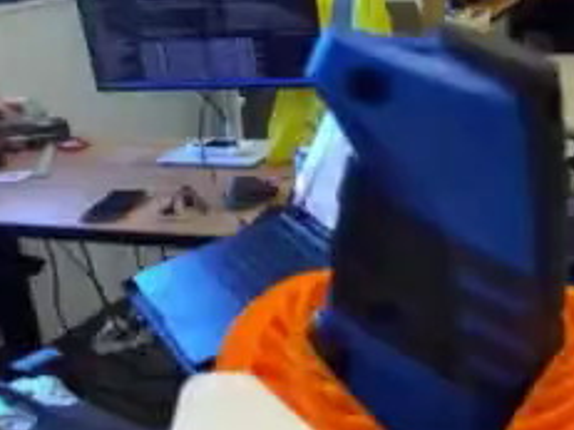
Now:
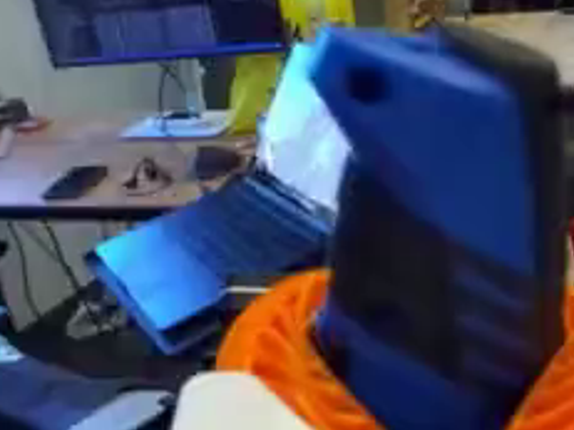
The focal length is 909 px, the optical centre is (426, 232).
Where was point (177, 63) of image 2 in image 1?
[218, 93]
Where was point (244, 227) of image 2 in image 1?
[277, 263]
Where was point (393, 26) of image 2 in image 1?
hidden
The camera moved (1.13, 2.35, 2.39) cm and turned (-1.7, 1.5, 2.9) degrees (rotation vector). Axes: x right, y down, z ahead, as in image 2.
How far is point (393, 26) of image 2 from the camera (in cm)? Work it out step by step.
Match in image 1: hidden, so can't triangulate
Depth ~ 238.1 cm
